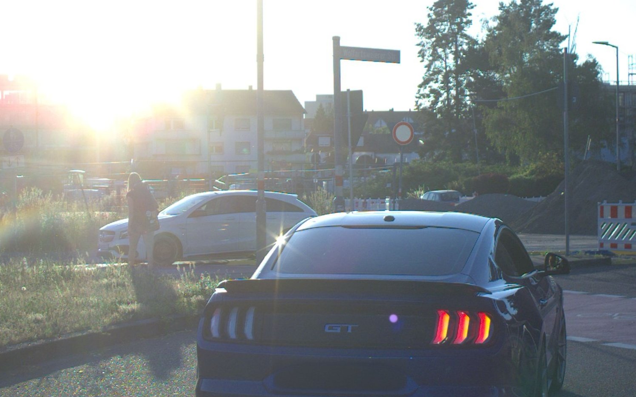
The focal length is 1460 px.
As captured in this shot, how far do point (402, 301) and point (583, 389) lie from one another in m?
4.67

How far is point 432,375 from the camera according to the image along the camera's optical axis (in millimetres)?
7009

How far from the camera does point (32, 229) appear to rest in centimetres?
3302

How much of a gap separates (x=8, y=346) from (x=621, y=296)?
10.9 m

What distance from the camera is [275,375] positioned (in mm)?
7042

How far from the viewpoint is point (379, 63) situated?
70.2ft

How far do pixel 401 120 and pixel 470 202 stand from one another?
1394 inches

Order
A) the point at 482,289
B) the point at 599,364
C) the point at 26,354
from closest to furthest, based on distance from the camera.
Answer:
the point at 482,289 < the point at 26,354 < the point at 599,364

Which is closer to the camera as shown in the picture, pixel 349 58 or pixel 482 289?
pixel 482 289

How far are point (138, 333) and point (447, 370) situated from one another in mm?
7714

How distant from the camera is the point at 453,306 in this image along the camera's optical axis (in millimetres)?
7514

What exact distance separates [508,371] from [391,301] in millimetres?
712

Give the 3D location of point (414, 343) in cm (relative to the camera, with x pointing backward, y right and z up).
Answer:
(-712, 47, -70)

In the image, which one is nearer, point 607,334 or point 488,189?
point 607,334

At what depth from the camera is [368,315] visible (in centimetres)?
705

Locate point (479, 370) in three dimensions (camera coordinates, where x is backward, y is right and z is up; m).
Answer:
(-7.06, 0.78, -0.82)

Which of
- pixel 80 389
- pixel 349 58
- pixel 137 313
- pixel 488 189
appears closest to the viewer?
pixel 80 389

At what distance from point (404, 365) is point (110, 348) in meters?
6.75

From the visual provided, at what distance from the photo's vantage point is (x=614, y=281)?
23.8 metres

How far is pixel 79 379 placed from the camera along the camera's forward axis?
12.1m

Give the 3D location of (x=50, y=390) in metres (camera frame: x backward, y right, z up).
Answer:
(-11.44, -2.10, -1.50)

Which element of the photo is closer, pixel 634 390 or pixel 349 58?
pixel 634 390

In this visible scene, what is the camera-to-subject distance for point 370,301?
7.50 m
